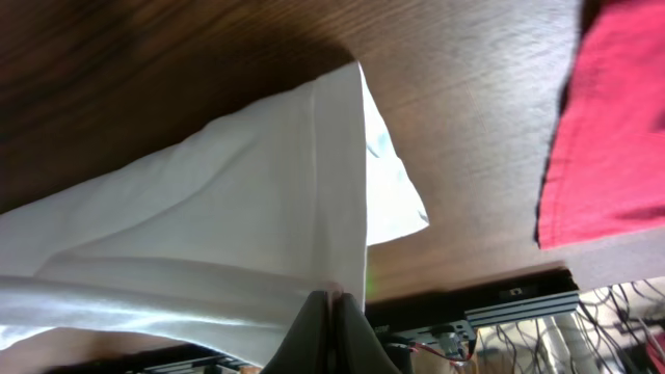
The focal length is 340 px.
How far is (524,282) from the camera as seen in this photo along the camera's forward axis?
1.050 feet

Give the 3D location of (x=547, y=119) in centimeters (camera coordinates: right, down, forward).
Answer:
(11.6, -3.5, 17.9)

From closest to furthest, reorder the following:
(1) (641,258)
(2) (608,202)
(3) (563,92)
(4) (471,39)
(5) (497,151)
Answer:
(4) (471,39) < (3) (563,92) < (5) (497,151) < (2) (608,202) < (1) (641,258)

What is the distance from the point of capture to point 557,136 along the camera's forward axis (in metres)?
0.186

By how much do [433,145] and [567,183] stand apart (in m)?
0.098

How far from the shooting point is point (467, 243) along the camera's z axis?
0.885 ft

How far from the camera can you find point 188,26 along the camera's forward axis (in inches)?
5.53

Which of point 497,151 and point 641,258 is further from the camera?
point 641,258

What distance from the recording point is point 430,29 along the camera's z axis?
0.143m

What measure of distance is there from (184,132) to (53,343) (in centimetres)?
45.9

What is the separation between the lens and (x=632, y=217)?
241 millimetres

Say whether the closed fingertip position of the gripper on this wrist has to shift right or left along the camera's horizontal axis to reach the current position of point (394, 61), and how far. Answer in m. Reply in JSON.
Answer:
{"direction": "right", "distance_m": 0.030}

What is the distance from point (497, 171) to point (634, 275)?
0.236m

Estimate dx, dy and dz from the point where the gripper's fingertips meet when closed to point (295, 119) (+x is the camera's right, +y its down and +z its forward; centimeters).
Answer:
(-1.7, -6.8, 7.3)

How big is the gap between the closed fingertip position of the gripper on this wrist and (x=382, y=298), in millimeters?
271

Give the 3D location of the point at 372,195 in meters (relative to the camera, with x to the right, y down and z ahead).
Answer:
(0.027, 0.006, 0.216)

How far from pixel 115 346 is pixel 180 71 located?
0.467m

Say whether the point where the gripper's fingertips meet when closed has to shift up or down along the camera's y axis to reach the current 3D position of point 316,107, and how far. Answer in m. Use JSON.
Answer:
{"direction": "up", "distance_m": 0.073}

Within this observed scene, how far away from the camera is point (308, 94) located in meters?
0.162

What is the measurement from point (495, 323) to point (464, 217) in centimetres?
17.5

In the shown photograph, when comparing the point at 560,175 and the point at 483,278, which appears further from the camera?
the point at 483,278

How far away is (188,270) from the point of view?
206 millimetres

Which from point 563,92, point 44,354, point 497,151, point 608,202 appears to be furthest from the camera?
point 44,354

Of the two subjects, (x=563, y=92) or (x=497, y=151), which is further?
(x=497, y=151)

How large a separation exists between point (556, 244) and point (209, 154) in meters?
0.264

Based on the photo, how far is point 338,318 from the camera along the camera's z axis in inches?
3.00

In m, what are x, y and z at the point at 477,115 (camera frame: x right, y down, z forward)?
(0.078, -0.037, 0.177)
